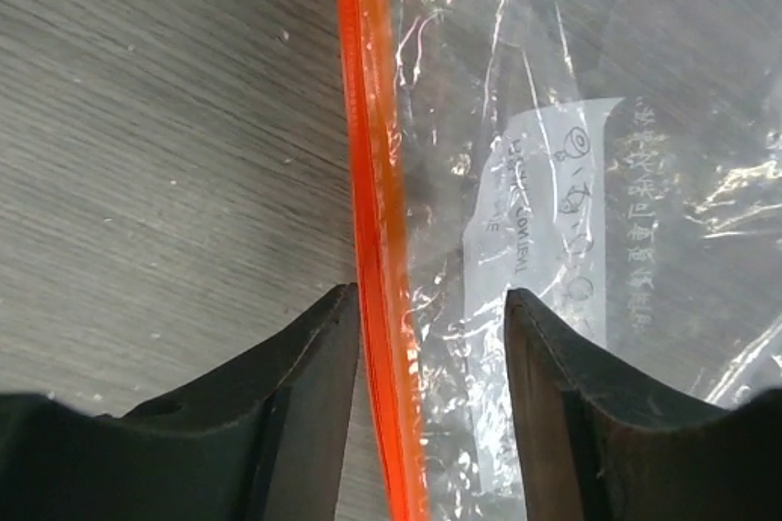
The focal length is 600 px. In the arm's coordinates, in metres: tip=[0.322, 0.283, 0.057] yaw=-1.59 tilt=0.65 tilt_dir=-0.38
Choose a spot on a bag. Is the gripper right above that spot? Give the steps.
Bag: at (639, 77)
Where the gripper would land: (404, 261)
Offset right in the image ≈ 0.082 m
Offset up in the image ≈ 0.053 m
Image right, in the arm's axes = (cos(yaw), sin(yaw)) = (cos(-1.59), sin(-1.59)) = (-0.019, -1.000)
Image up, in the arm's axes = (-sin(yaw), cos(yaw)) = (1.000, -0.019)
Move = offset right · image right + offset up · image up = 0.082 · (-0.019, -1.000) + 0.053 · (1.000, -0.019) = (0.051, -0.083) m
New position = tip + move = (0.322, 0.283) + (0.051, -0.083) = (0.373, 0.200) m
Distance to move = √(0.051² + (-0.083)²) = 0.097 m
Lined up (within 0.02 m)? 0.097 ≥ 0.02, so no
